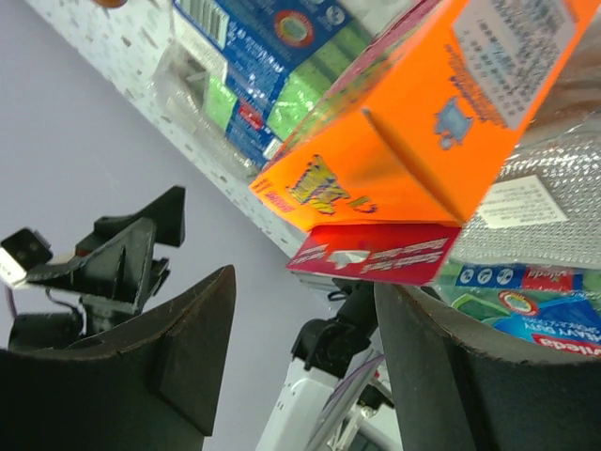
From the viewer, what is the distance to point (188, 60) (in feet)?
0.98

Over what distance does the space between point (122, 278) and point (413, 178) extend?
0.991 ft

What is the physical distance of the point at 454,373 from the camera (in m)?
0.07

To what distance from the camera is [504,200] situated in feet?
0.60

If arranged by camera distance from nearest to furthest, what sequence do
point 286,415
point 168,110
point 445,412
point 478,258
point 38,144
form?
1. point 445,412
2. point 478,258
3. point 168,110
4. point 286,415
5. point 38,144

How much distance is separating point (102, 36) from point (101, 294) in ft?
1.30

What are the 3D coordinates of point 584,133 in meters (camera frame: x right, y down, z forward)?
(0.104, -0.037, 0.138)

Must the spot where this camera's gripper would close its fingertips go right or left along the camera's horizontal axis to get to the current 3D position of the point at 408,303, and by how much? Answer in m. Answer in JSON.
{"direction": "right", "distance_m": 0.029}

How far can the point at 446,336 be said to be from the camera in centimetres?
7.8

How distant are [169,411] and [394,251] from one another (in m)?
0.07

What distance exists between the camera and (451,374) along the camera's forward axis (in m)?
0.07

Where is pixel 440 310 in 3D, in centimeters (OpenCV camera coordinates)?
(3.5, 2.1, 9.6)

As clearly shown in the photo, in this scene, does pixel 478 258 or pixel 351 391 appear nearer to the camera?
pixel 478 258

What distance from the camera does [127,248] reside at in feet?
1.03

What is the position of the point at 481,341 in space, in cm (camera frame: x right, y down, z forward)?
(3.5, 2.2, 7.4)

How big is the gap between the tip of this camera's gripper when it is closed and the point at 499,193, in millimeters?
107

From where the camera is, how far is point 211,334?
0.11m

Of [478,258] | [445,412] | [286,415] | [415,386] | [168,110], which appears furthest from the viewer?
[286,415]

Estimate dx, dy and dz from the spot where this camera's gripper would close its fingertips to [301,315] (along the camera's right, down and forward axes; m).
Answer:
(-0.012, 0.173, 0.694)

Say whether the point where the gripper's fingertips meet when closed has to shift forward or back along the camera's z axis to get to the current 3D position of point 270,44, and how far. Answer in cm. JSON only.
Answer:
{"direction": "forward", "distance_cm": 5.7}

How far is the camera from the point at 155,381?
72mm

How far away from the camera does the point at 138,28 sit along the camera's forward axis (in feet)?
1.41

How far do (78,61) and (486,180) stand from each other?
82.0 centimetres

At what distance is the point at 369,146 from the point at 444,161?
1.9cm

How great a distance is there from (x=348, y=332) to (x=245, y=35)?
1.355 feet

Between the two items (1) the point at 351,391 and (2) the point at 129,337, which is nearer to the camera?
(2) the point at 129,337

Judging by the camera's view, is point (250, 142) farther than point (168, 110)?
No
